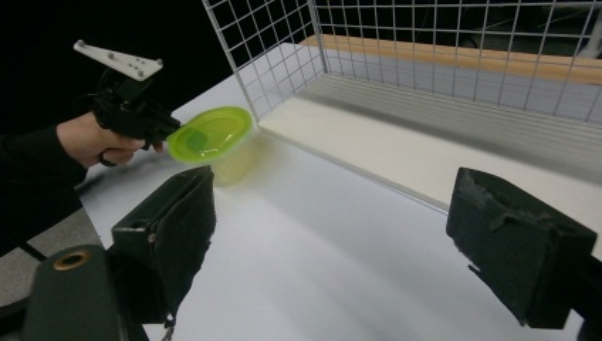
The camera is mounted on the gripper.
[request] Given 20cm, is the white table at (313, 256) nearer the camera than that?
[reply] No
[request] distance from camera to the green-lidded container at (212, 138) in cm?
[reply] Roughly 41.1cm
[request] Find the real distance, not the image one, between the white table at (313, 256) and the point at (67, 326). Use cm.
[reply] Roughly 25.1cm
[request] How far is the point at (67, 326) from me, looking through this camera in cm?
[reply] Roughly 4.5cm
